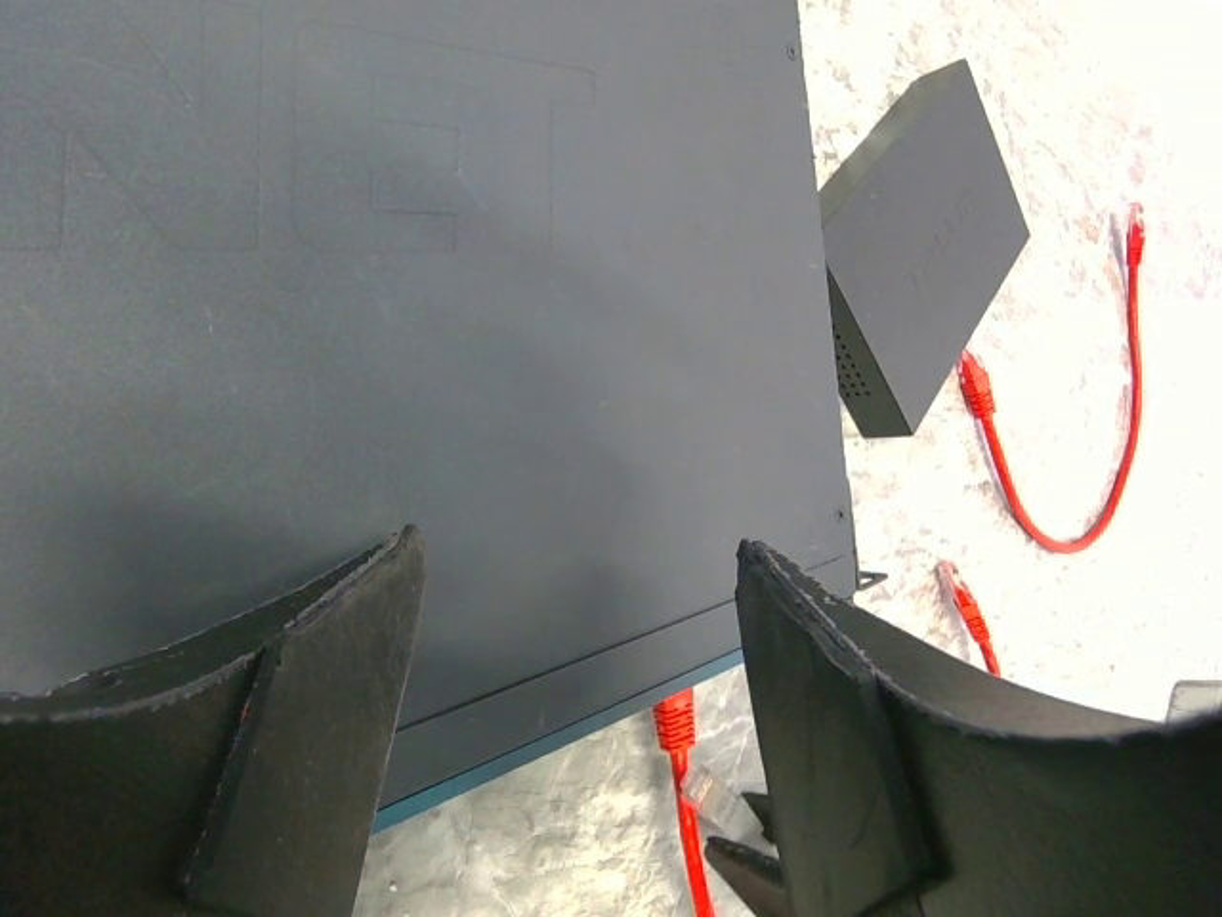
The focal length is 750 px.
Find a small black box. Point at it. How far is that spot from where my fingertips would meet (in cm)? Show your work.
Where the fingertips would meet: at (578, 552), depth: about 14.9 cm
Small black box: at (923, 214), depth: about 32.6 cm
Forward = object depth - fingertip depth = 32.6 - 14.9 = 17.7 cm
Right of the fingertips: about 14.4 cm
Down from the fingertips: about -12.7 cm
Distance = sqrt(forward^2 + right^2 + down^2) = sqrt(17.7^2 + 14.4^2 + (-12.7)^2) = 26.1 cm
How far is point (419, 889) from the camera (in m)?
0.210
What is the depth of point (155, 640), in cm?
13.6
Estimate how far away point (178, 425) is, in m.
0.138
